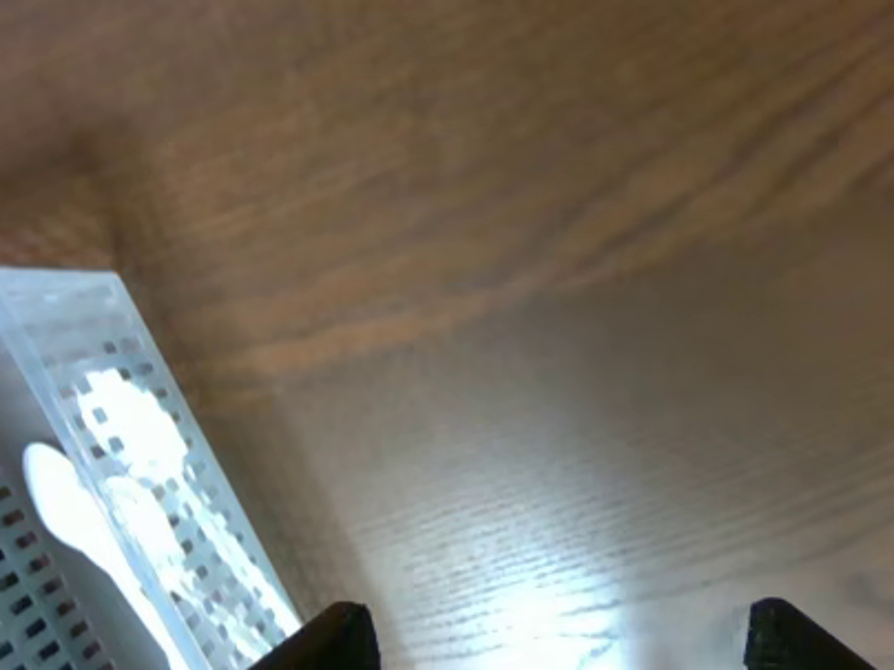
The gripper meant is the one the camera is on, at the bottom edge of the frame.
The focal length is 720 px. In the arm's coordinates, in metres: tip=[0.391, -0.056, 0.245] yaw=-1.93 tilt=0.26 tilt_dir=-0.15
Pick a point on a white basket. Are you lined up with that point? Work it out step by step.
White basket: pixel (7, 637)
Where the gripper would land: (581, 374)
Gap right in the picture ≈ -0.273 m
Gap up in the picture ≈ -0.125 m
Picture right, in the arm's axes = (cos(yaw), sin(yaw)) = (cos(-1.93), sin(-1.93)) = (-0.352, -0.936)
Picture up, in the arm's axes = (-sin(yaw), cos(yaw)) = (0.936, -0.352)
Move = gap right × picture right + gap up × picture up = -0.273 × (-0.352, -0.936) + (-0.125) × (0.936, -0.352) = (-0.021, 0.300) m
Goal = tip + move = (0.391, -0.056) + (-0.021, 0.300) = (0.370, 0.244) m
Length of the move = √((-0.021)² + 0.300²) = 0.301 m
Lined up (within 0.02 m)? 0.301 ≥ 0.02, so no
